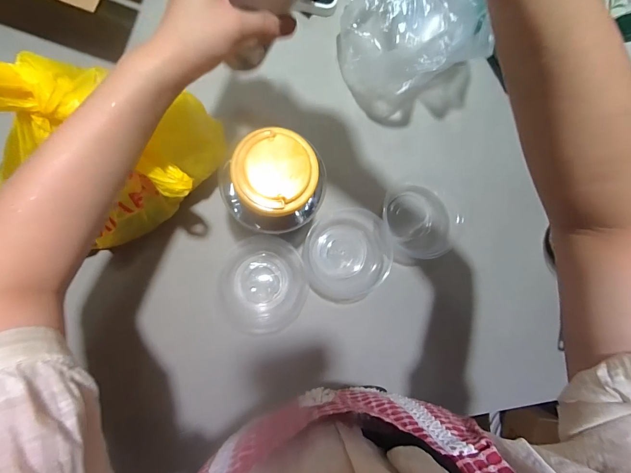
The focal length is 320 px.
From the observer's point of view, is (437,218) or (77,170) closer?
(77,170)

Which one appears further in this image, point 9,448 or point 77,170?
point 77,170

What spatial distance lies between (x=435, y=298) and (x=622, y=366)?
0.394 m

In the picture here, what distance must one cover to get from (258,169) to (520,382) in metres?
0.574

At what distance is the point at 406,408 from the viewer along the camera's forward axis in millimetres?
288

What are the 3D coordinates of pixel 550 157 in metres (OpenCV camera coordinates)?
(0.172, -0.057, 0.237)

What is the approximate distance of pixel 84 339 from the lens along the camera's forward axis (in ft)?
1.588

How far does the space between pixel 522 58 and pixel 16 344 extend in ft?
1.197

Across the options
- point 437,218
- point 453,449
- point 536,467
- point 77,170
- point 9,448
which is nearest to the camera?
point 9,448

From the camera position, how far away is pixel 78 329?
47.3 centimetres

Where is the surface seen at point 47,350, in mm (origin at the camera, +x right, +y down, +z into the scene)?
(-172, 73, 208)

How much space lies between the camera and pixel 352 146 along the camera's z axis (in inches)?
21.82

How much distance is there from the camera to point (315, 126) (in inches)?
20.90

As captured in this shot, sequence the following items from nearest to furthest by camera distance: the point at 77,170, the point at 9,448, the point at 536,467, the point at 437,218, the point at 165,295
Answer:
the point at 9,448
the point at 536,467
the point at 77,170
the point at 165,295
the point at 437,218

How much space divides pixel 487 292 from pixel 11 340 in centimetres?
65.5

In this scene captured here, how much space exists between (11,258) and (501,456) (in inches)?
14.57

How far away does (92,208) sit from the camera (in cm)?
27.3

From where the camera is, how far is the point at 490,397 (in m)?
0.600

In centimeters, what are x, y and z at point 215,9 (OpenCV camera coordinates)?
(-8.4, -19.1, 27.2)

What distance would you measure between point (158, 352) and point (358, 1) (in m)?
0.621

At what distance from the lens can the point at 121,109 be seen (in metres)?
0.267

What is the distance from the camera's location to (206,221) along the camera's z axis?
519 millimetres

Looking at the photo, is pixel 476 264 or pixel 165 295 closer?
pixel 165 295
